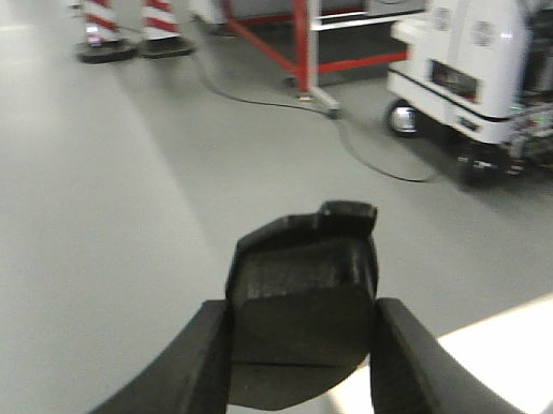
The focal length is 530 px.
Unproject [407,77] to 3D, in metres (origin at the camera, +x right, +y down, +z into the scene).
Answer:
(0.595, -0.588, 2.387)

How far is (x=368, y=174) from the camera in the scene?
7.564ft

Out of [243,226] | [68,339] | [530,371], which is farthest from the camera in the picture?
[243,226]

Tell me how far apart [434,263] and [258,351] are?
1768mm

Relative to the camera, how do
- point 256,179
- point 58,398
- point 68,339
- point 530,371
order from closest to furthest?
point 530,371 < point 58,398 < point 68,339 < point 256,179

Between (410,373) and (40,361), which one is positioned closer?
(410,373)

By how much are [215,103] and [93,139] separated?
70.4cm

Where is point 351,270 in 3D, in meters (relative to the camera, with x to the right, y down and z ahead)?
(0.017, 0.014, 0.116)

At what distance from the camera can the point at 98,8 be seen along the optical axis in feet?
11.371

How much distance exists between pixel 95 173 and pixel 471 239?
5.171ft

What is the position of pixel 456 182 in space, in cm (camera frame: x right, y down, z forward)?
(77.0, -10.3, 223.4)

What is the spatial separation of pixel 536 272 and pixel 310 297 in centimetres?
185.9

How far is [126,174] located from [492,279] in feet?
5.031

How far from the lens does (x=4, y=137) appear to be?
2.629 m

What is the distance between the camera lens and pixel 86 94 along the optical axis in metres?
3.080

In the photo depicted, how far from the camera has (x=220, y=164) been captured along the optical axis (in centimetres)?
239.2

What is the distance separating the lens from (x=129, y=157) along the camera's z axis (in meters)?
2.456

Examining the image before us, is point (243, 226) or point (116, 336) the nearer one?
point (116, 336)

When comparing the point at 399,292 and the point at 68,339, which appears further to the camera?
the point at 399,292

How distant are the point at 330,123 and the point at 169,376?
2706 mm

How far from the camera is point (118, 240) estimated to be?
1927 millimetres

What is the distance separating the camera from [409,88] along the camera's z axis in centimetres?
238.7

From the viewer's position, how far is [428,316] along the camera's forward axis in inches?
62.59
